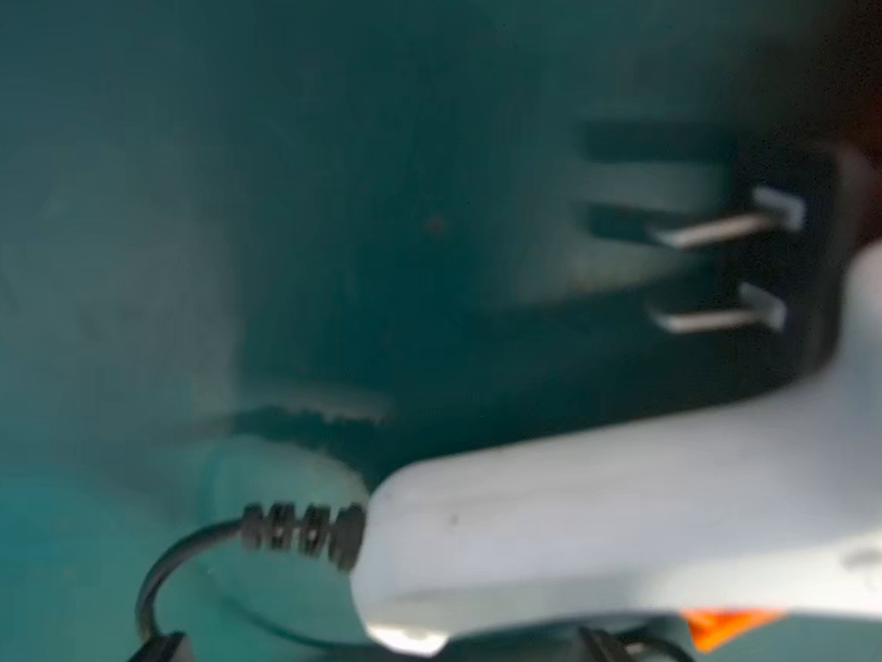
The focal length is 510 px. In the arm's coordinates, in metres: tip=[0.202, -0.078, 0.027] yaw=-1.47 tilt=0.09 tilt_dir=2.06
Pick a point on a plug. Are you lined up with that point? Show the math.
Plug: at (774, 250)
Spot straight below the gripper: (392, 552)
Offset right in the picture ≈ 0.051 m
Offset up in the picture ≈ 0.067 m
Picture right, in the arm's axes = (cos(yaw), sin(yaw)) = (cos(-1.47), sin(-1.47)) = (0.101, -0.995)
Picture up, in the arm's axes = (-sin(yaw), cos(yaw)) = (0.995, 0.101)
Move = offset right × picture right + offset up × picture up = 0.051 × (0.101, -0.995) + 0.067 × (0.995, 0.101) = (0.072, -0.044) m
New position = tip + move = (0.202, -0.078) + (0.072, -0.044) = (0.274, -0.122) m
Distance to move = √(0.072² + (-0.044)²) = 0.084 m
Lined up (within 0.02 m)? 0.084 ≥ 0.02, so no
